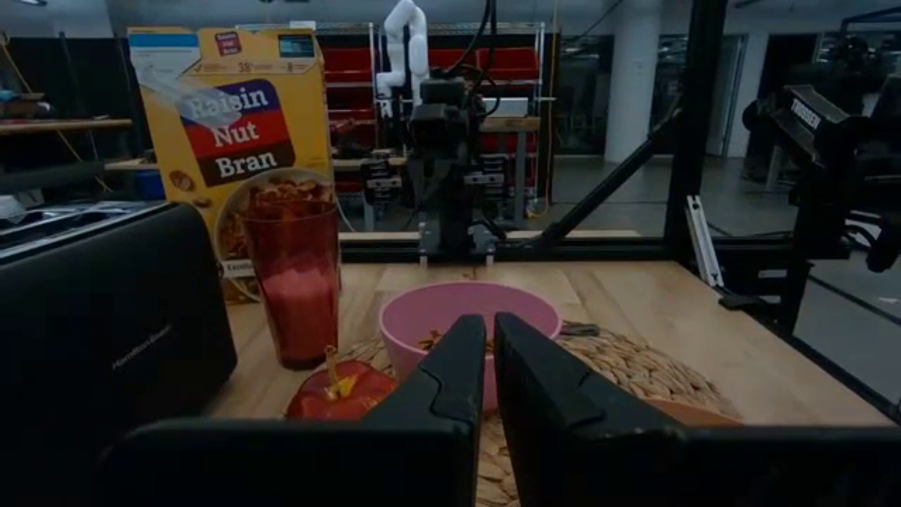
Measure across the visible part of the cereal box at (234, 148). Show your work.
Real size ~ 32.6 cm
Edge pixels: (223, 28), (249, 299)
Size in pixels = sqrt((249 - 223)**2 + (299 - 28)**2) = 272 px
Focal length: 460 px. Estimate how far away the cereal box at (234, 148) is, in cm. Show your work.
Depth = focal length * real size / size in pixels = 460 * 32.6 / 272 = 55.1 cm
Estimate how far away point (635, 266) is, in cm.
72.5
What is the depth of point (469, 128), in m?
0.603
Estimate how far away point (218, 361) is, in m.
0.406
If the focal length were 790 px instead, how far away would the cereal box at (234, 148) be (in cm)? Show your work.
Depth = focal length * real size / size in pixels = 790 * 32.6 / 272 = 94.7 cm
